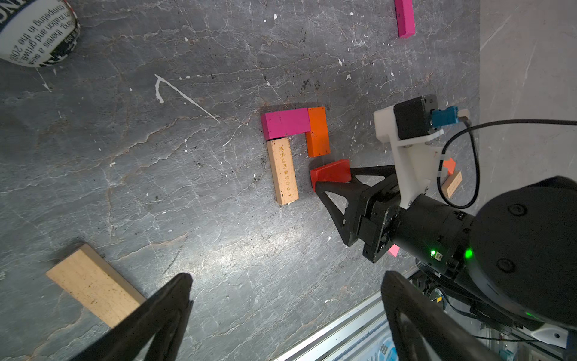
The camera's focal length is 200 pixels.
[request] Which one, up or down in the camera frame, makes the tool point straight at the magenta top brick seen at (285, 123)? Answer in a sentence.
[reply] To line up on the magenta top brick seen at (285, 123), the camera view shows the gripper should go up.
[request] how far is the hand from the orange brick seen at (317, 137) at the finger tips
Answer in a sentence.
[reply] The distance from the fingertips to the orange brick seen at (317, 137) is 20.2 centimetres.
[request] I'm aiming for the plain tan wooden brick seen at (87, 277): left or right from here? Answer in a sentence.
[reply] With the gripper as reference, the plain tan wooden brick seen at (87, 277) sits to the left.
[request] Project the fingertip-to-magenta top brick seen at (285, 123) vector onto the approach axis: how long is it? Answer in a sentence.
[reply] Projected onto the approach axis, the distance from the fingertips to the magenta top brick seen at (285, 123) comes to 18.1 centimetres.
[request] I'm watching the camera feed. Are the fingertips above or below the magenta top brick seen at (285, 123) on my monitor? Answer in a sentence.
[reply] The fingertips appear below the magenta top brick seen at (285, 123) in the 2D image.
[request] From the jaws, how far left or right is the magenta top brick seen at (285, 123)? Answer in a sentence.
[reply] Measured sideways from the fingers, the position of the magenta top brick seen at (285, 123) is 0.2 centimetres left.
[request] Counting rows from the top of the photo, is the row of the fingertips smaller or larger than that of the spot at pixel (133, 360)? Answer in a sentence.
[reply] The row number is smaller for the fingertips.
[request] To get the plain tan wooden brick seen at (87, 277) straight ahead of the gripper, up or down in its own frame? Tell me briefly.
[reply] Move down.
